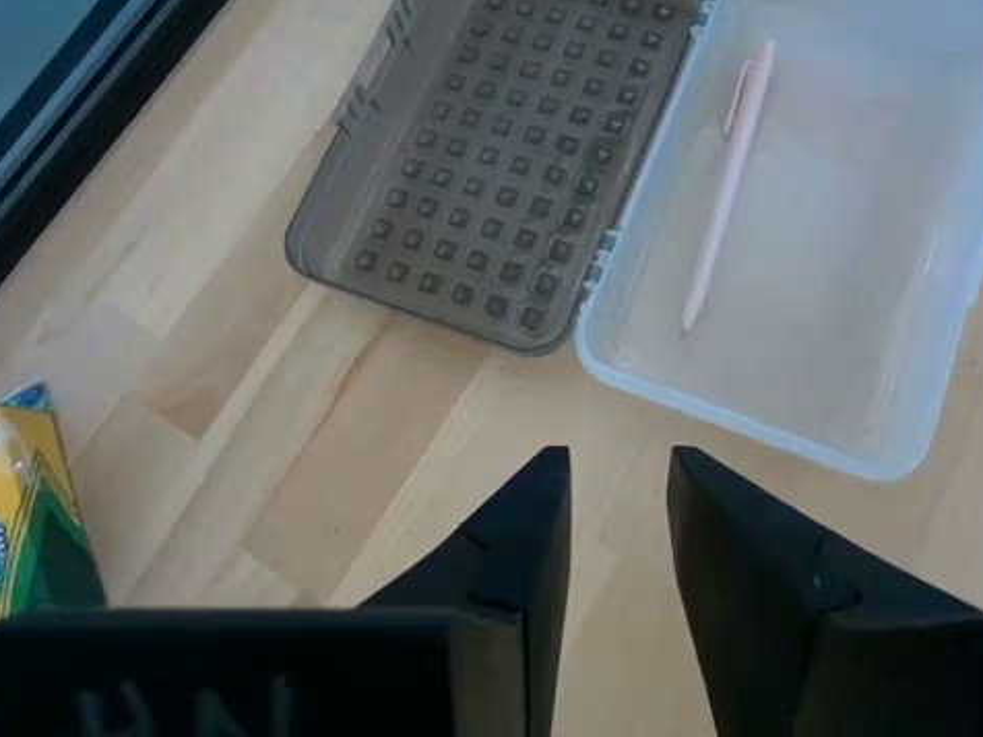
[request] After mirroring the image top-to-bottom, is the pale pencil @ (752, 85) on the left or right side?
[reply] Right.
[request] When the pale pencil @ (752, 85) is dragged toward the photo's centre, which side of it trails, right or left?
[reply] Right.
